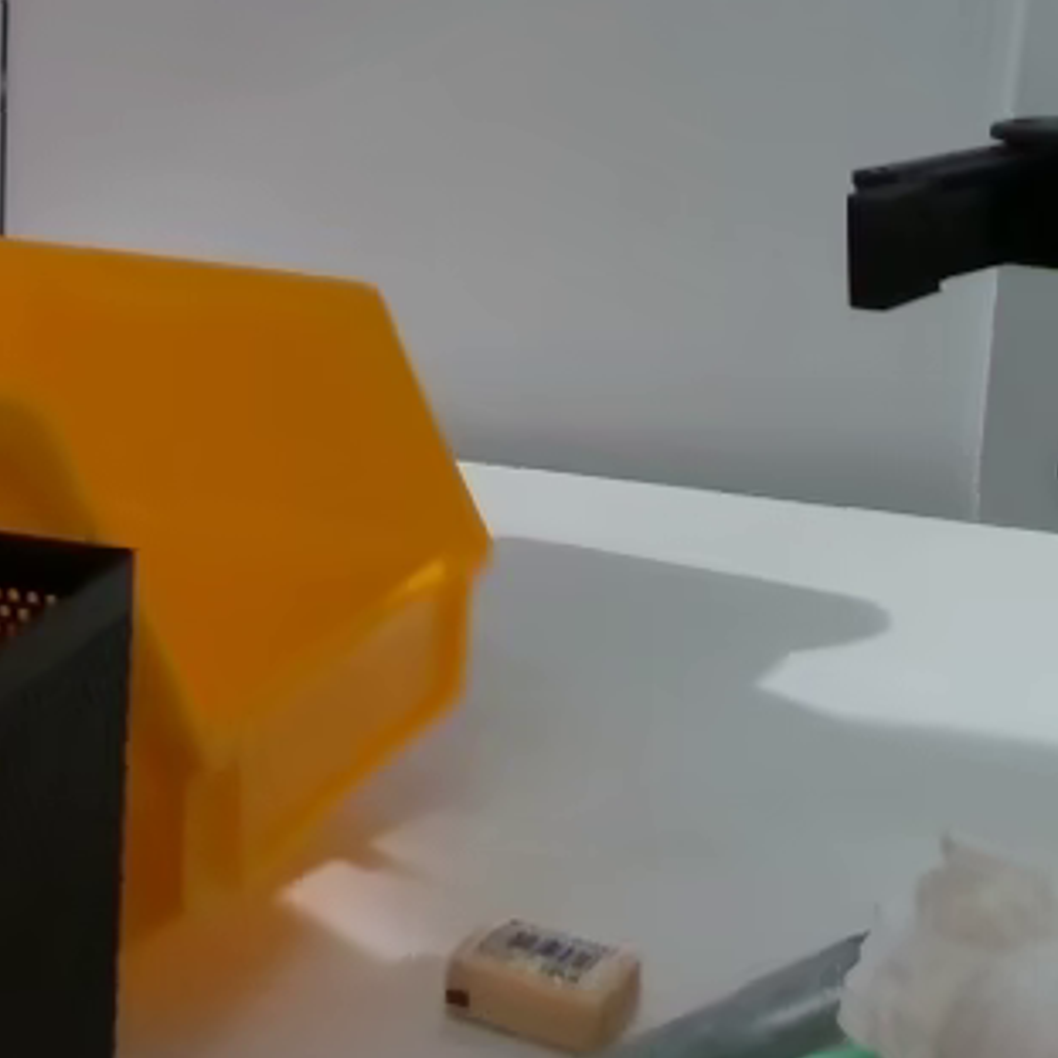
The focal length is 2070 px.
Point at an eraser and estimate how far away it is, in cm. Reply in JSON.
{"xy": [546, 978], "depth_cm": 39.4}
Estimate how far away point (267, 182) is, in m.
0.836
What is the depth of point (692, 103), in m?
0.799
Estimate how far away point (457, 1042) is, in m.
0.392
